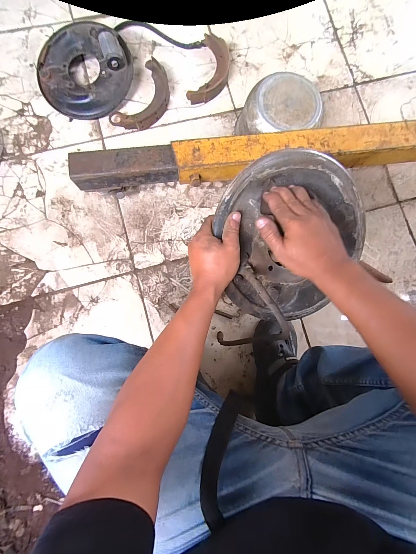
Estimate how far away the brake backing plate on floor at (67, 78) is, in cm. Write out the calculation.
Edge pixels: (84, 20), (84, 120)
True span across the view ~ 27.5 cm
Span in the image = 120 - 20 = 100 px
Focal length ~ 250 px
Distance from the camera = focal length * true span / span in the image = 250 * 27.5 / 100 = 68.8 cm
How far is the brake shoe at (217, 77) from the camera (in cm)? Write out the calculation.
Edge pixels: (213, 34), (192, 104)
True span across the view ~ 21.9 cm
Span in the image = sqrt((213 - 192)**2 + (104 - 34)**2) = 73 px
Distance from the camera = focal length * true span / span in the image = 250 * 21.9 / 73 = 75.0 cm
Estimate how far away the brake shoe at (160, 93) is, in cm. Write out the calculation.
Edge pixels: (157, 60), (112, 125)
True span across the view ~ 22.8 cm
Span in the image = sqrt((157 - 112)**2 + (125 - 60)**2) = 79 px
Distance from the camera = focal length * true span / span in the image = 250 * 22.8 / 79 = 72.2 cm
